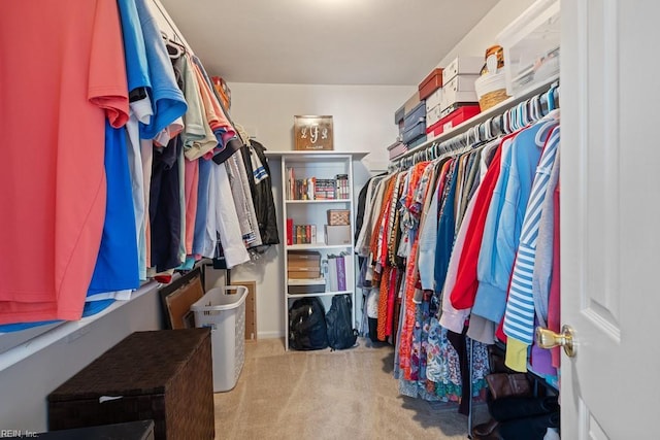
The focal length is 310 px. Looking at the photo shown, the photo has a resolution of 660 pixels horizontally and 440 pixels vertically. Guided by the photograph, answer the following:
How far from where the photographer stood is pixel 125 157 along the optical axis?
731mm

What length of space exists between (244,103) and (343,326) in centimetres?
219

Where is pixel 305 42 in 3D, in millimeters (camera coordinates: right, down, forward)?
(-174, -1271, 2240)

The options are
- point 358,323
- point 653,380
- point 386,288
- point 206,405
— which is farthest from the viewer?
point 358,323

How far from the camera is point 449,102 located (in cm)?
183

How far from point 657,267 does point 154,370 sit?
141 cm

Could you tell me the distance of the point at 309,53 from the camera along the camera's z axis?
238cm

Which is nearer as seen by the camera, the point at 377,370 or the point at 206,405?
the point at 206,405

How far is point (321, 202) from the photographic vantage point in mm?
2811

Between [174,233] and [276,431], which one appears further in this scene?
[276,431]

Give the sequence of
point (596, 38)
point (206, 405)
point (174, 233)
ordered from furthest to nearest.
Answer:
point (206, 405) → point (174, 233) → point (596, 38)

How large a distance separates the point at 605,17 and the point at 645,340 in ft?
1.56

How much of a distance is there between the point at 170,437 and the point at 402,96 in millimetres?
3024

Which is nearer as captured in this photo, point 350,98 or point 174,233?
point 174,233

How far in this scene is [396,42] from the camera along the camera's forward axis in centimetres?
226

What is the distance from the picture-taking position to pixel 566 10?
0.62m

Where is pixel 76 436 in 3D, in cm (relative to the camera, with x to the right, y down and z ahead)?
(-68, 58, 83)

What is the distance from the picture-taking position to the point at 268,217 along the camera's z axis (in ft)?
8.50

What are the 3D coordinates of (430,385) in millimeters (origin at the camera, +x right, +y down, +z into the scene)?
(546, 902, 1698)

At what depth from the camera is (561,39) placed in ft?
2.13

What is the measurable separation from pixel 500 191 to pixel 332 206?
2.05 metres

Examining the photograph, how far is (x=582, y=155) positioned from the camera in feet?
1.85

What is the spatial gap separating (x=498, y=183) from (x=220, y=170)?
1065 mm
